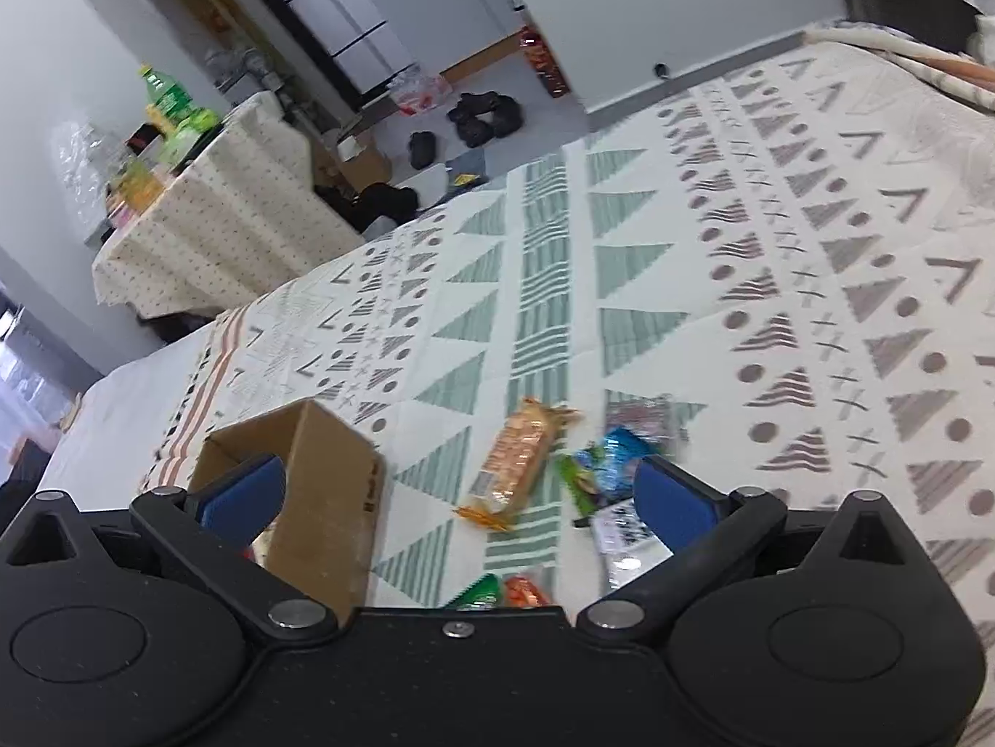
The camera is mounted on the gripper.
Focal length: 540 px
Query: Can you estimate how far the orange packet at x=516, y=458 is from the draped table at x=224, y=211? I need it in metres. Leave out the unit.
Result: 0.876
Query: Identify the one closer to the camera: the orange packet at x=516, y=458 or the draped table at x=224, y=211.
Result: orange packet
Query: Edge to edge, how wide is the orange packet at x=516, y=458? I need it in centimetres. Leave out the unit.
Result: 3.9
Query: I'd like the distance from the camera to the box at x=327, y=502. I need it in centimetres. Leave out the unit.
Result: 36.9
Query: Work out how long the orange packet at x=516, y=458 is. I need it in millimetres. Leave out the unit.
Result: 97
